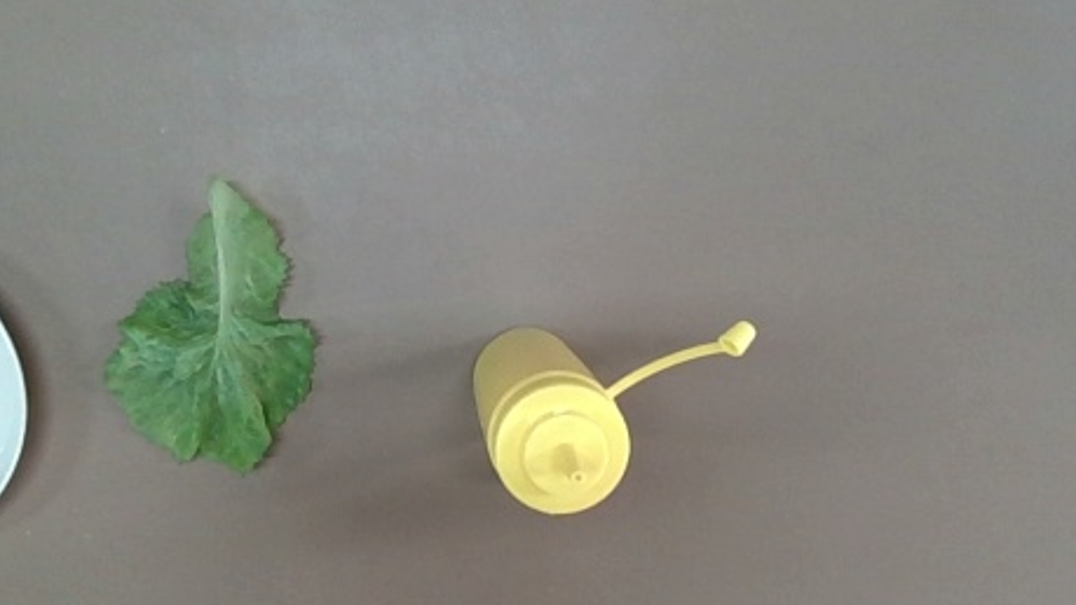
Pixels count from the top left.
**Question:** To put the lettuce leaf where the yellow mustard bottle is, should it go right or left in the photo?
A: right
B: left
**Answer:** A

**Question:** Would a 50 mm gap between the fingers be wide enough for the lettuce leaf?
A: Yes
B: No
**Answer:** B

